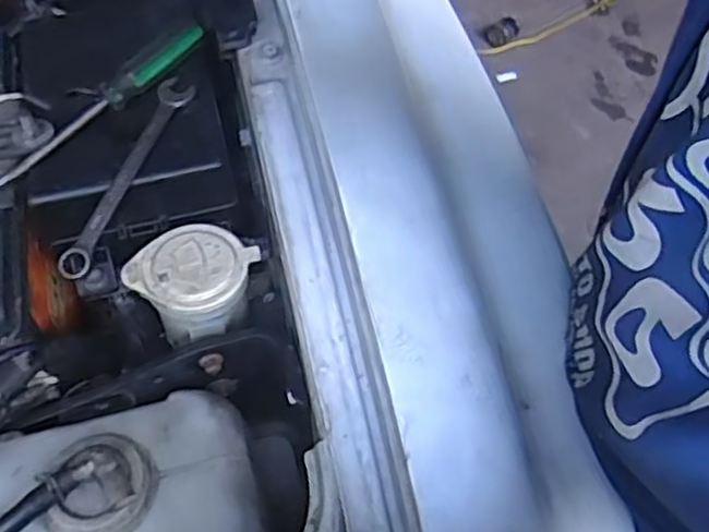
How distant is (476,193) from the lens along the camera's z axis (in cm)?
48.6

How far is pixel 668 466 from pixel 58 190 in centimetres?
35.9

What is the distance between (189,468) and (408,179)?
0.650 feet

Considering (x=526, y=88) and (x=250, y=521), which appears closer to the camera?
(x=250, y=521)

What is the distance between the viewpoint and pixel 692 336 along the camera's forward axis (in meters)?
0.281

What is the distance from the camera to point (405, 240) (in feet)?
1.315

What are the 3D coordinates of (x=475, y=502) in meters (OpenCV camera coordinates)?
(0.056, 0.109, 0.347)

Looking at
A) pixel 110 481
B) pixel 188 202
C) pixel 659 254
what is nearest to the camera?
pixel 659 254

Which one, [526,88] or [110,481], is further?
[526,88]

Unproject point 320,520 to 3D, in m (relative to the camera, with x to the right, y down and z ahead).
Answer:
(-0.017, 0.125, 0.367)

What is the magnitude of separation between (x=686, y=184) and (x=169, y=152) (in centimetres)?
30.2

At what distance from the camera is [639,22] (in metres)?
2.047

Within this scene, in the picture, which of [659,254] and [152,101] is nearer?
[659,254]

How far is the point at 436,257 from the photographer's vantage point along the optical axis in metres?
0.401

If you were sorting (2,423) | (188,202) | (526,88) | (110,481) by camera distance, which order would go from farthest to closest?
1. (526,88)
2. (188,202)
3. (2,423)
4. (110,481)

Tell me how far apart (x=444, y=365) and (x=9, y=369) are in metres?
0.241

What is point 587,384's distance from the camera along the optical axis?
0.396 m

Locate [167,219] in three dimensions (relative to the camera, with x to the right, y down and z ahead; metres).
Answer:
(-0.121, -0.030, 0.484)

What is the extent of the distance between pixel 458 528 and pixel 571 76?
1840mm

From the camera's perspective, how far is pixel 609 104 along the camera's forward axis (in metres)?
1.941

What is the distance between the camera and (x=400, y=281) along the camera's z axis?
38.7 cm

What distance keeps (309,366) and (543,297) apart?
0.516 ft

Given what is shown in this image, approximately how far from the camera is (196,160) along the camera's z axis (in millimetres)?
464
